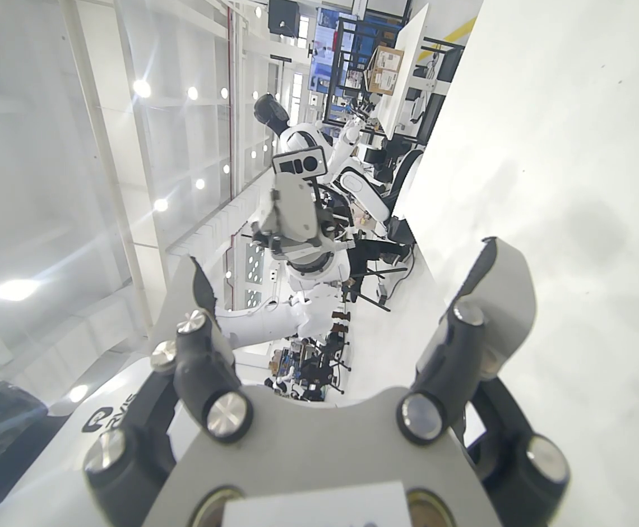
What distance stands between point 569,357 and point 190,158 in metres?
5.852

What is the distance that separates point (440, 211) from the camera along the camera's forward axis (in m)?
0.420

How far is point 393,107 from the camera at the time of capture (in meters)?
1.372

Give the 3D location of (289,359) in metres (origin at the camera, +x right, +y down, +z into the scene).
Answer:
(-0.482, 1.712, 4.779)

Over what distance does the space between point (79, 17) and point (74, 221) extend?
250.6 cm

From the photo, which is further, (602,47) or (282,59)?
(282,59)

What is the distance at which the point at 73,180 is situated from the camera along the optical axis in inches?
136.21

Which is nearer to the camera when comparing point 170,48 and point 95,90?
point 95,90

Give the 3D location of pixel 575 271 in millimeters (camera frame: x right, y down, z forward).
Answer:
(196, 5, 180)

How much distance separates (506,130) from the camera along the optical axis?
279mm

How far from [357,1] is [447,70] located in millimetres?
3267

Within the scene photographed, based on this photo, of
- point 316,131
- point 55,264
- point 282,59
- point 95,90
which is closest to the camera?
point 316,131

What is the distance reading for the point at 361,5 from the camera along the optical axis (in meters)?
3.750

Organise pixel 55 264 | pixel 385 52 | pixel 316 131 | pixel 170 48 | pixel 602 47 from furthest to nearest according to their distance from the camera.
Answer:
pixel 170 48 > pixel 55 264 > pixel 316 131 > pixel 385 52 > pixel 602 47

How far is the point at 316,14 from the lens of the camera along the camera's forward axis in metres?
4.354

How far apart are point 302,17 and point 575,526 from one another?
704.3cm

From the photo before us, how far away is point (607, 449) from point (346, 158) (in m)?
1.679

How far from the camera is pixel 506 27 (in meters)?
0.308

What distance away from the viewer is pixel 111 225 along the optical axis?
163.19 inches

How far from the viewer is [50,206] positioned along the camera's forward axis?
3331 mm

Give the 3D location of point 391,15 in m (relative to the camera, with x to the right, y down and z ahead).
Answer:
(1.254, -4.225, 3.878)

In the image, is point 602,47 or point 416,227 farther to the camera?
point 416,227

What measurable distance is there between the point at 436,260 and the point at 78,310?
538.1cm
